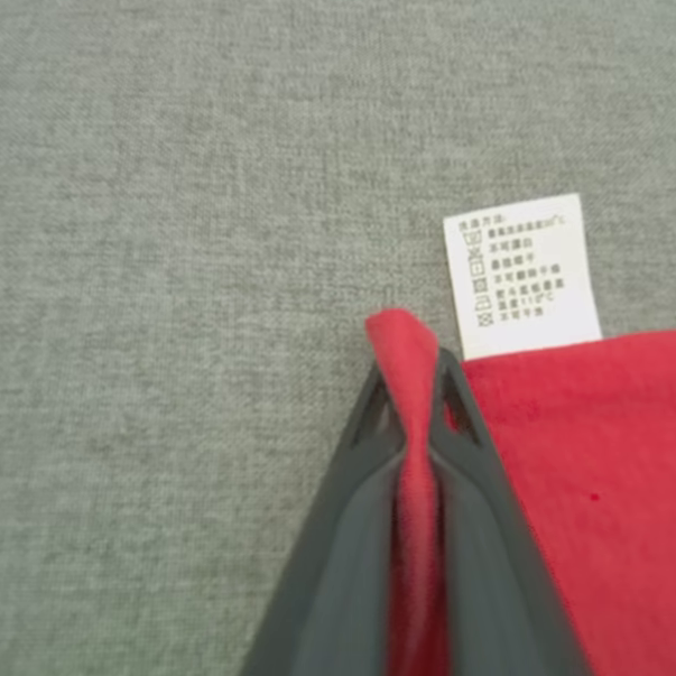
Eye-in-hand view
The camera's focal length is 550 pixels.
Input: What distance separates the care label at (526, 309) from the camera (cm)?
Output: 9.7 cm
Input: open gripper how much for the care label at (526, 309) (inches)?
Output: 1.0 in
